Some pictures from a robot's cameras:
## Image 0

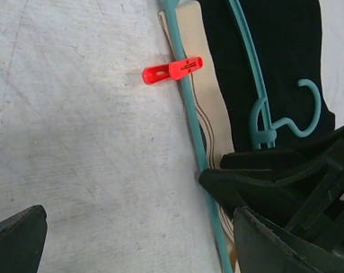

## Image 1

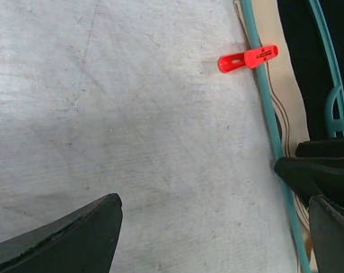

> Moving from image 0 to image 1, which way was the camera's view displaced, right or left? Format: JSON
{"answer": "left"}
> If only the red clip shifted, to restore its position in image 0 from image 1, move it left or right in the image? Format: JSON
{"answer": "left"}
